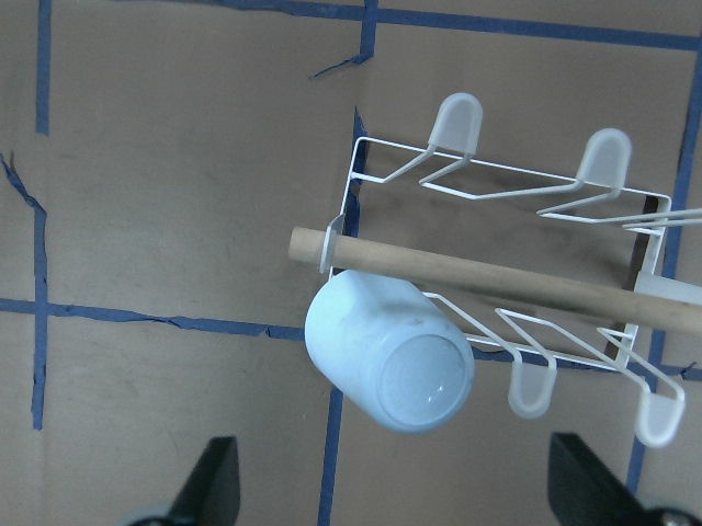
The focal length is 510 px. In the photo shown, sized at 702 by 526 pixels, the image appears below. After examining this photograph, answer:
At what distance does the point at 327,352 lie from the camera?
266 mm

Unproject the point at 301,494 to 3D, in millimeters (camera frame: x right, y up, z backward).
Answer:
(-46, -191, -410)

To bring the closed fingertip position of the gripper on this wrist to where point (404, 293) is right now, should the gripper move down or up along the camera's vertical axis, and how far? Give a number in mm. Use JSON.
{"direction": "up", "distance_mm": 43}

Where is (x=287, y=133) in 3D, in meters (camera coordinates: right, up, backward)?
(-0.051, 0.093, -0.373)

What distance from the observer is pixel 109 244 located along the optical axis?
38.9cm

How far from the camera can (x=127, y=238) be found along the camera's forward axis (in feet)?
1.27

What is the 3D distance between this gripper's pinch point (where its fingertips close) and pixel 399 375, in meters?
0.07

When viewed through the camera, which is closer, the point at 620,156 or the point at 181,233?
the point at 620,156

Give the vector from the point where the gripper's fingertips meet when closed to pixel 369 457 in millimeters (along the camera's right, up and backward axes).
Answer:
(-2, -98, -244)

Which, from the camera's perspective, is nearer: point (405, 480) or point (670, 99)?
point (670, 99)

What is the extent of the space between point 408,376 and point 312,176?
19.5 centimetres

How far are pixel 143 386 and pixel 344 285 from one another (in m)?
0.22

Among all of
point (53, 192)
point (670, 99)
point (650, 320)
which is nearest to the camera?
point (650, 320)

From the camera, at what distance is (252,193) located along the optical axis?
380 millimetres

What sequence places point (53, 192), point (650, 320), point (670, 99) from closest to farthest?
1. point (650, 320)
2. point (670, 99)
3. point (53, 192)

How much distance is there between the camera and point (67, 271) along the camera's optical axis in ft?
1.29

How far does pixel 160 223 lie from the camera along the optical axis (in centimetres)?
38.6

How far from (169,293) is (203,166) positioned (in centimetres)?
10.2

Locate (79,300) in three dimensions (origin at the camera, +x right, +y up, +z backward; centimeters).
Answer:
(-21.7, -3.2, -39.6)

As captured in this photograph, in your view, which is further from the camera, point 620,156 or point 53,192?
point 53,192

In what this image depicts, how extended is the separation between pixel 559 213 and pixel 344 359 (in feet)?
0.72

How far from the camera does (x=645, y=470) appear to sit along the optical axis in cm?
39.7

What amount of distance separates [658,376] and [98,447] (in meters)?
0.45

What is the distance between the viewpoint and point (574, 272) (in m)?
0.38

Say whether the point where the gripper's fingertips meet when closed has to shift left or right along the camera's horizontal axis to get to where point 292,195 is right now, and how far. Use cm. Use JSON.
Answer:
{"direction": "left", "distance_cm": 5.9}

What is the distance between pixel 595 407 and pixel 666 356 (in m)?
0.07

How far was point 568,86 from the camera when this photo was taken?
36.2cm
